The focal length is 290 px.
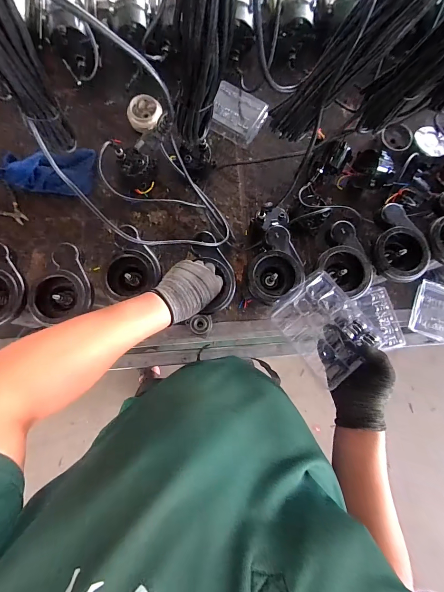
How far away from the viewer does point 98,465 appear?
0.875 feet

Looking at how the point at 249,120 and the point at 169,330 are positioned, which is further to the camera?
the point at 249,120

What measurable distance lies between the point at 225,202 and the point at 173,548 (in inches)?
29.87

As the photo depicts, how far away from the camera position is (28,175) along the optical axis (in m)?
0.756

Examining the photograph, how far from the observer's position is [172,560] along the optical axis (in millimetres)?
193

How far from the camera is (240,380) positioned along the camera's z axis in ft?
1.397

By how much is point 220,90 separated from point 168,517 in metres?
0.995

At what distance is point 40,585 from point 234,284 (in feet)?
1.576

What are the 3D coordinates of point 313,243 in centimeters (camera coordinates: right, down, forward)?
(25.2, -14.4, 79.3)

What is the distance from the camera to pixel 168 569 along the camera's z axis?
18.7cm

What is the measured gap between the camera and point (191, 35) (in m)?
0.285

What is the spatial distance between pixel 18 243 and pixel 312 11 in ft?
3.356

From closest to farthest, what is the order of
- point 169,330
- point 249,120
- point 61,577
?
point 61,577 → point 169,330 → point 249,120

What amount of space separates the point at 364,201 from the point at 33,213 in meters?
0.933

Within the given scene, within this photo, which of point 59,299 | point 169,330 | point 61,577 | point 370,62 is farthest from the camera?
point 169,330

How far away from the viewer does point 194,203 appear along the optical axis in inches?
31.54

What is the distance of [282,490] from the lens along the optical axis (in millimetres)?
293

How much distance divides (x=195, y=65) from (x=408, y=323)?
75.4 centimetres

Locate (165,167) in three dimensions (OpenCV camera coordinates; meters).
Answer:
(-0.157, -0.354, 0.790)

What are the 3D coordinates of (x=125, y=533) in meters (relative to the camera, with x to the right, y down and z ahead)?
(-0.066, 0.161, 0.194)

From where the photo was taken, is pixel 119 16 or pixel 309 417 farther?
pixel 119 16

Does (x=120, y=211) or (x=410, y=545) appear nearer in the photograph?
(x=120, y=211)

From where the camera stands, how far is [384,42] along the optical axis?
316 mm
